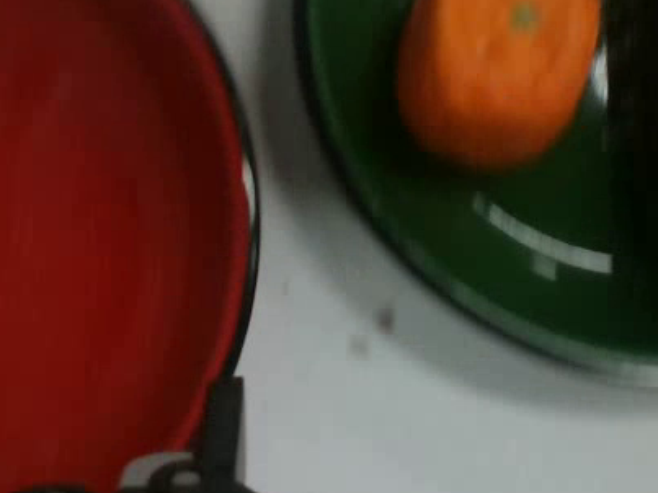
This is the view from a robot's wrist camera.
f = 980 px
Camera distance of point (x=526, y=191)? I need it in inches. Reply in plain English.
The estimated depth of point (x=526, y=191) from the camera is 12.6 inches.
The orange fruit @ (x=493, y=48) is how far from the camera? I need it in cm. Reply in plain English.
The camera is separated from the orange fruit @ (x=493, y=48) by 27.6 centimetres.
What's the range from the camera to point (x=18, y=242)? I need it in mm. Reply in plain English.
The range from the camera to point (x=18, y=242) is 313 millimetres.
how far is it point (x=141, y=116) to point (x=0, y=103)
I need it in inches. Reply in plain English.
The Euclidean distance from point (x=141, y=116) to point (x=0, y=103) measures 1.9 inches.
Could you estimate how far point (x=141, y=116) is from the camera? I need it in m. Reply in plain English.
The z-distance from the camera to point (x=141, y=116) is 0.309 metres.
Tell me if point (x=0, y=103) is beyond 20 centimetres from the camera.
Yes
